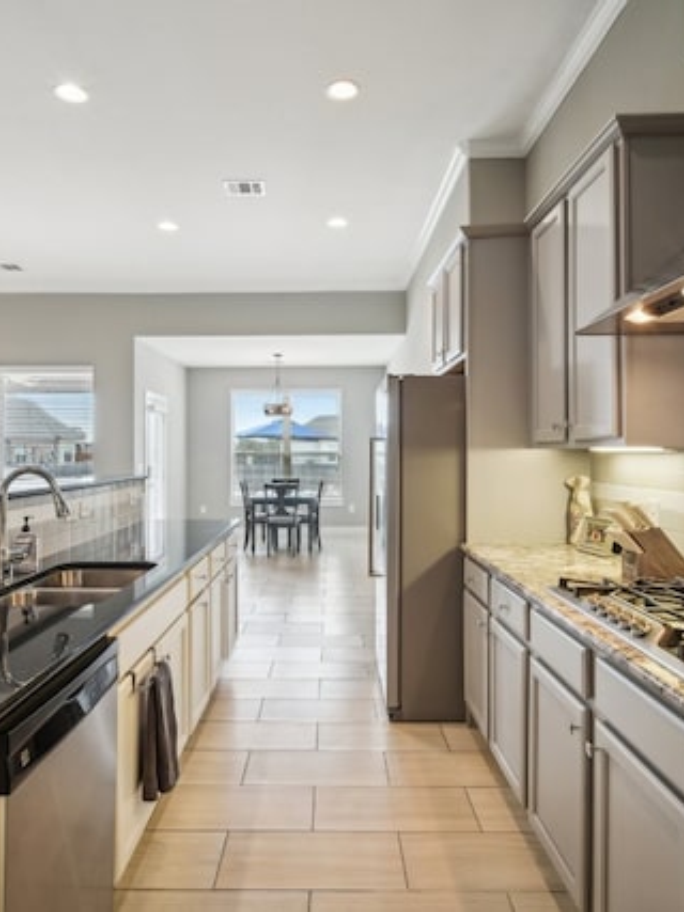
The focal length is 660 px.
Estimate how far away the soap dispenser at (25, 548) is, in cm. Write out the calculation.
Edges: (25, 516), (27, 571)
Physical size ≈ 19.5 cm
Apparent size = √((27 − 25)² + (571 − 516)²) = 55 px
Distance from the camera = focal length × physical size / apparent size = 660 × 19.5 / 55 = 234.0 cm
